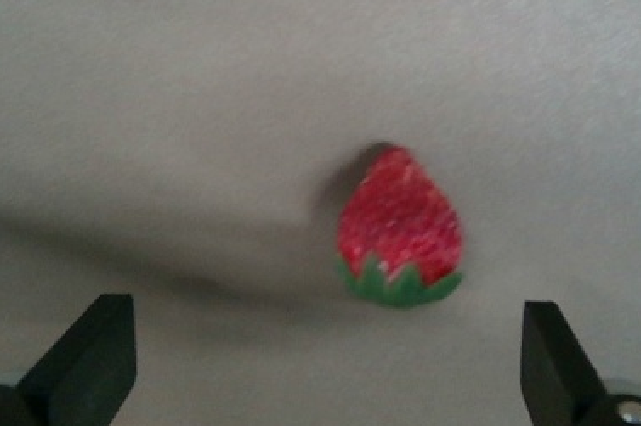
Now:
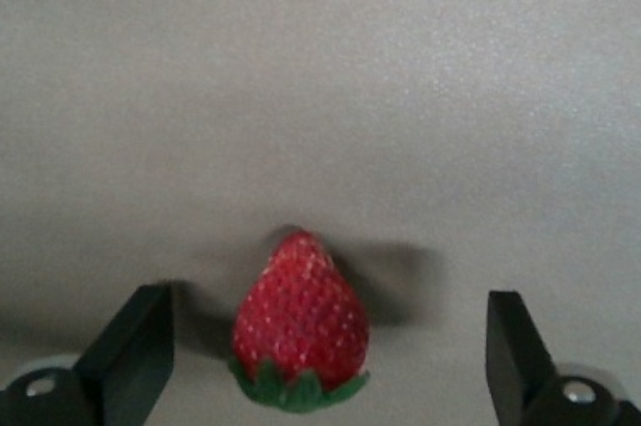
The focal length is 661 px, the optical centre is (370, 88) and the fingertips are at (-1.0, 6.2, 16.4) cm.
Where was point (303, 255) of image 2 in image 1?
[400, 166]
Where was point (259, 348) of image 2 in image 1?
[363, 245]
